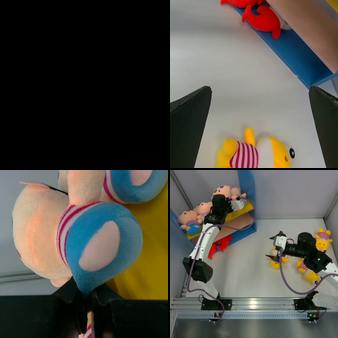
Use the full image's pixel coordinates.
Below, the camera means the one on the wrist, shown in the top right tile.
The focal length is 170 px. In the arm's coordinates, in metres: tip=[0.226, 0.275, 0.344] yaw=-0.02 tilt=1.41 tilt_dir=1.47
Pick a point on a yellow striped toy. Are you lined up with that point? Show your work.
Yellow striped toy: at (255, 154)
Going straight down, the gripper lands at: (199, 135)
Offset right in the picture ≈ 0.121 m
Offset up in the picture ≈ -0.040 m
Picture right, in the arm's axes = (cos(yaw), sin(yaw)) = (cos(-0.02), sin(-0.02)) = (1.000, -0.020)
Picture up, in the arm's axes = (-sin(yaw), cos(yaw)) = (0.020, 1.000)
Move = offset right · picture right + offset up · picture up = 0.121 · (1.000, -0.020) + (-0.040) · (0.020, 1.000) = (0.120, -0.042) m
Goal = tip + move = (0.226, 0.275) + (0.120, -0.042) = (0.346, 0.233) m
Distance to move = √(0.120² + (-0.042)²) = 0.127 m
Lined up (within 0.02 m)? 0.127 ≥ 0.02, so no
